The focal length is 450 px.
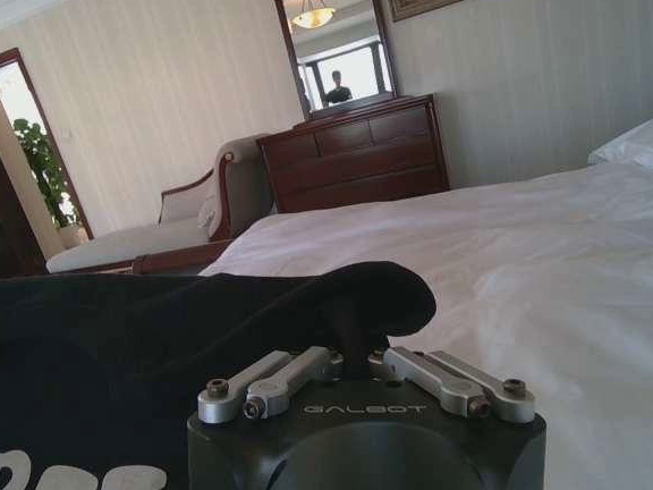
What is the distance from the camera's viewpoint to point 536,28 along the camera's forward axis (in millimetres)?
2728

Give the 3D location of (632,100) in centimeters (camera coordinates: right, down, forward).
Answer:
(189.8, -89.9, 271.4)

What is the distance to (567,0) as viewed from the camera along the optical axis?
2638 mm

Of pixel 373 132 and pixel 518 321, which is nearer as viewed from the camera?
pixel 518 321

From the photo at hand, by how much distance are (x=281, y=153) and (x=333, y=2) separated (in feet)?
3.55

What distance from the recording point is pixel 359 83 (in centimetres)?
308.9

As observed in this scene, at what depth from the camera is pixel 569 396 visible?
1.261 feet

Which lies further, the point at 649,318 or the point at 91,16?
the point at 91,16

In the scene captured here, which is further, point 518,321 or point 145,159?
point 145,159

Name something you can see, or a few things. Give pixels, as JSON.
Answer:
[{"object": "shirt", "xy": [355, 301]}]

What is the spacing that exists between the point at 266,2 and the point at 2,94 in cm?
281.0

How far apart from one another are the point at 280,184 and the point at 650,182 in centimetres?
231.6

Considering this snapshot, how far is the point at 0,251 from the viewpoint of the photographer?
166.98 inches

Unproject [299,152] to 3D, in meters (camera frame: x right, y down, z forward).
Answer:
(-0.172, -0.601, 2.881)

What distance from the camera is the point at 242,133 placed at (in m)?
3.46

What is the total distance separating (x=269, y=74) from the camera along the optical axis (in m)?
3.26

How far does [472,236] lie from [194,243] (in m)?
2.53

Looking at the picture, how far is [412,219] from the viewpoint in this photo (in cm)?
103.2
